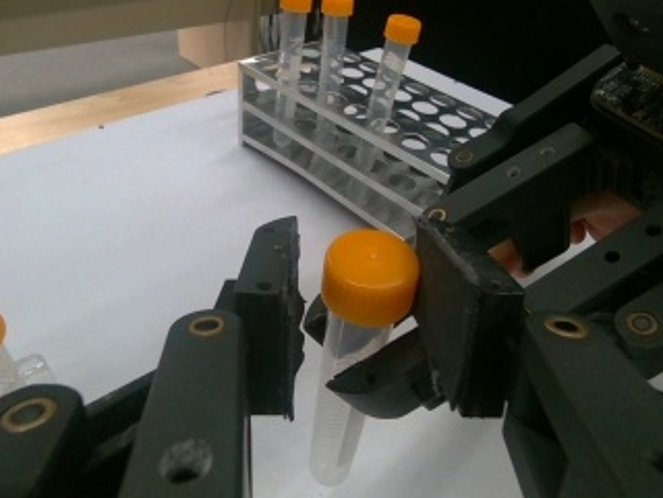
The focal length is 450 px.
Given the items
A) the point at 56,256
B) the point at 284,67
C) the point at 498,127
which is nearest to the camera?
the point at 498,127

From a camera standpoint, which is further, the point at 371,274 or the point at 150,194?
the point at 150,194

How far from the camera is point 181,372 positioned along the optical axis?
60 mm

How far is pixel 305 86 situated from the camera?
0.328 meters

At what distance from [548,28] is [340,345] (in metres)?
1.115

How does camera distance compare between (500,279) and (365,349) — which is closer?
(500,279)

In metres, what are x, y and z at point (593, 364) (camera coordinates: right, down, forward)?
(0.037, 0.016, 0.065)

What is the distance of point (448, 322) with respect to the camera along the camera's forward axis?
8.4 cm

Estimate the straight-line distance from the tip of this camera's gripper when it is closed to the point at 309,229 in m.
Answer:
0.208

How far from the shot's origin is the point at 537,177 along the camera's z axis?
0.129 metres

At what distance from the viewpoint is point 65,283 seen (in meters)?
0.253

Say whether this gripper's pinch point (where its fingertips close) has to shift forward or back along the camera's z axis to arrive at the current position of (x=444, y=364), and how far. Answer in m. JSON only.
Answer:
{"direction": "back", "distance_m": 0.028}

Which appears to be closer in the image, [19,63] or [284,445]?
[284,445]

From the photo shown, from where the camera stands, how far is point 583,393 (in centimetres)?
5.9

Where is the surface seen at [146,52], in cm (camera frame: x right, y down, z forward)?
(-92.9, -98.1, 218.8)

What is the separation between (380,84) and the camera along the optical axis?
0.297 metres

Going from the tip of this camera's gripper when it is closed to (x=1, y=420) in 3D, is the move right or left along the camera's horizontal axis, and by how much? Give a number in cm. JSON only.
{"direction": "left", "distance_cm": 4.5}

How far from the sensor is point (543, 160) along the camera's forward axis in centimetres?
12.9

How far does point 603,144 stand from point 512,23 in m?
1.100

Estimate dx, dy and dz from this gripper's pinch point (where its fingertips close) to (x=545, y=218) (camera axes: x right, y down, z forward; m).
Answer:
(0.060, -0.016, 0.027)

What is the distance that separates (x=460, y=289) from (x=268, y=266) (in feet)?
0.116

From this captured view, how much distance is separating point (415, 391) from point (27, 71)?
238.0cm

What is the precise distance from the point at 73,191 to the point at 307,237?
6.80 inches

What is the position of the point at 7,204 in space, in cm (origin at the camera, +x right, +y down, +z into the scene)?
(-22.2, -3.1, 29.4)

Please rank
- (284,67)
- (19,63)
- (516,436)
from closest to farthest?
(516,436) < (284,67) < (19,63)

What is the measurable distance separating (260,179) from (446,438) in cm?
23.0

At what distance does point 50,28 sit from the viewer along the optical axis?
126.8cm
